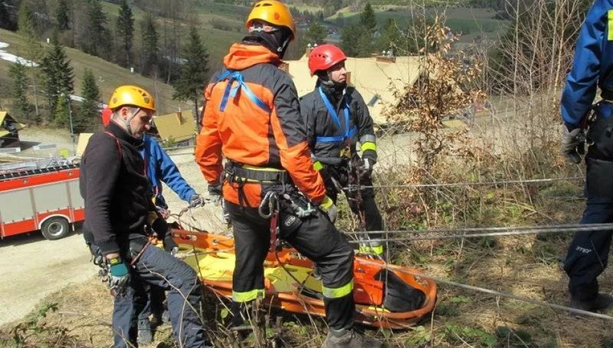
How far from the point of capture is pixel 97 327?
4.28 metres

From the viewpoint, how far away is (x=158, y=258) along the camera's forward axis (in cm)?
347

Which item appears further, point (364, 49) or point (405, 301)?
point (364, 49)

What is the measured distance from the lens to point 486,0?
23.0 feet

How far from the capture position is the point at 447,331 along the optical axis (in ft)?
11.0

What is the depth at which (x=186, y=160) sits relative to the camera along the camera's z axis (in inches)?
910

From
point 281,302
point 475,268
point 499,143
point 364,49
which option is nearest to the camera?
point 281,302

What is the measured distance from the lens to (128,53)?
79.1 meters

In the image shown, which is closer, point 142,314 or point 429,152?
point 142,314

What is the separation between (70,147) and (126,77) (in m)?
32.8

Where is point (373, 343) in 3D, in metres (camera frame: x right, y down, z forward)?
(0.45, 1.13, 3.26)

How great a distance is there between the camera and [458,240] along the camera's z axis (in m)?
4.82

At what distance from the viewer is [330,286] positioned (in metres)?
3.13

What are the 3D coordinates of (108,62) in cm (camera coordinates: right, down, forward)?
(-2966, -1669, 7362)

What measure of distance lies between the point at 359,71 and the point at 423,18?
17.3 metres

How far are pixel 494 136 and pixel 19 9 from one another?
3533 inches

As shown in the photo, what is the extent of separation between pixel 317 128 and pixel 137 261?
2015mm

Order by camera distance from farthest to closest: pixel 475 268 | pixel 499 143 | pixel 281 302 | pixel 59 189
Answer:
pixel 59 189, pixel 499 143, pixel 475 268, pixel 281 302

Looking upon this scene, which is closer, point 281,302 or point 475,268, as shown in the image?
point 281,302

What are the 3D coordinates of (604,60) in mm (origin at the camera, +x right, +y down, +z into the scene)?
(1736, -660, 2861)

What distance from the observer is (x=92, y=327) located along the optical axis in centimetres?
428

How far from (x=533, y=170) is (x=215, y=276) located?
4237 mm

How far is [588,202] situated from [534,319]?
0.89 meters
